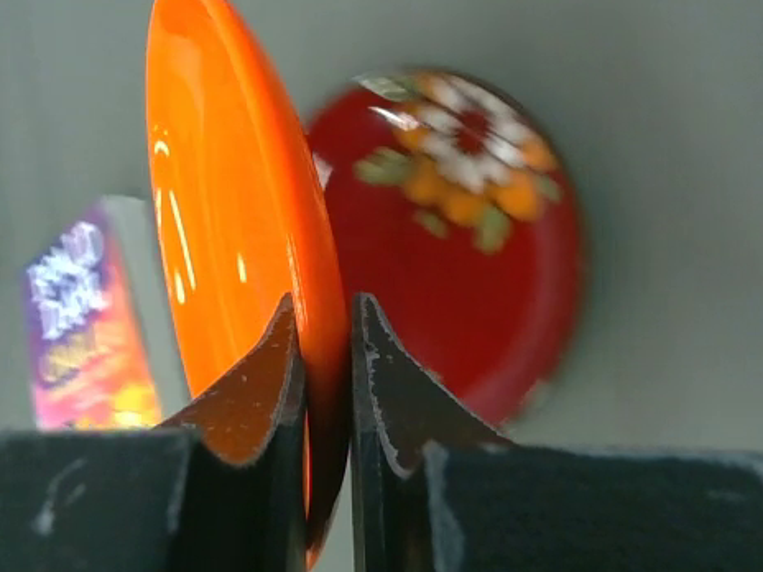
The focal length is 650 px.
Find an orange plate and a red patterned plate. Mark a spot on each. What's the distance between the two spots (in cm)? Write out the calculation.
Orange plate: at (240, 209), depth ≈ 19.9 cm
Red patterned plate: at (453, 206), depth ≈ 26.1 cm
Offset across the image ≈ 7.5 cm
Depth offset = 26.1 − 19.9 = 6.2 cm
Straight-line distance = √(offset across the image² + depth offset²) = √(7.5² + 6.2²) = 9.7 cm
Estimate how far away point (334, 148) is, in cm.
29.1
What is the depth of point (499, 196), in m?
0.248
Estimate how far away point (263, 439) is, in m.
0.070
